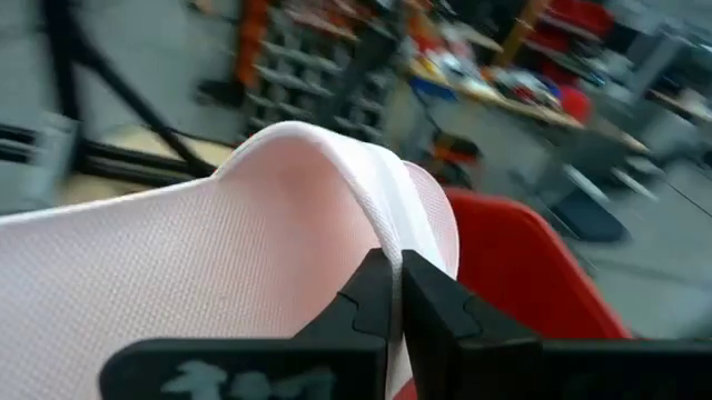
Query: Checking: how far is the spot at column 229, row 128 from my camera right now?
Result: 7.7 ft.
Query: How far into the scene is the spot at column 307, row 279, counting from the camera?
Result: 0.5 ft.
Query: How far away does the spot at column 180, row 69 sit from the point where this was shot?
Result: 9.1 ft.
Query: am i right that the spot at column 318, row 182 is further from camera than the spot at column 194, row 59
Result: No.
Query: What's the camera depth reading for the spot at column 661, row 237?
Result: 10.2 ft.
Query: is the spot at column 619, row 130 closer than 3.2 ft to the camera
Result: No.
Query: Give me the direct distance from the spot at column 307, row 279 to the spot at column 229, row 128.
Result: 7.8 ft.
